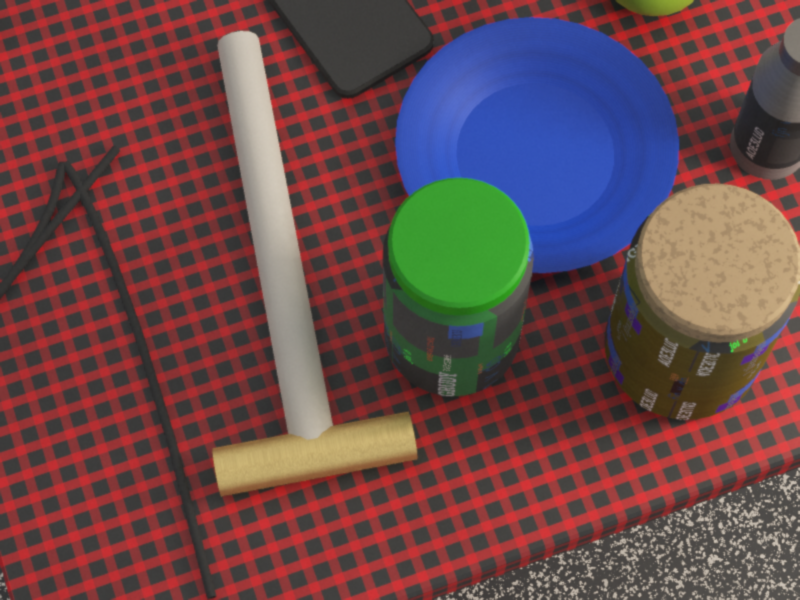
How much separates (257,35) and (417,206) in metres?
0.245

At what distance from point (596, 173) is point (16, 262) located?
1.127 ft

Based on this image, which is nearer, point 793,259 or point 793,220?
point 793,259

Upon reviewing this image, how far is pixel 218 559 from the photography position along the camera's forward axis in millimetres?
1021

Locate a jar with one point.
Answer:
(455, 285)

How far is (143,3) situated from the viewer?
114.7cm

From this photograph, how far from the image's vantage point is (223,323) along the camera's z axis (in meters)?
1.071

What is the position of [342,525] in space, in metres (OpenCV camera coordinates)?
(-0.032, 0.125, 1.028)

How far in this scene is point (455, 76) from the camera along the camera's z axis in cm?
111.3

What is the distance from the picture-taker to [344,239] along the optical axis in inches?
42.90

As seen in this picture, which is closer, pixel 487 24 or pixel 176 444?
pixel 176 444

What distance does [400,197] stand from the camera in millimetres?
1099

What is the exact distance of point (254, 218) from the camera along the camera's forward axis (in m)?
1.072

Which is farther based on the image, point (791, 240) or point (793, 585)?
point (793, 585)

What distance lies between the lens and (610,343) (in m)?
1.036

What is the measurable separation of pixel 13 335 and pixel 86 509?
11.3 cm

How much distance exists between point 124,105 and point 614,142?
295 millimetres

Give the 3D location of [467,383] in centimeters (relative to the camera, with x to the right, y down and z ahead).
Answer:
(3.7, 4.6, 103.0)
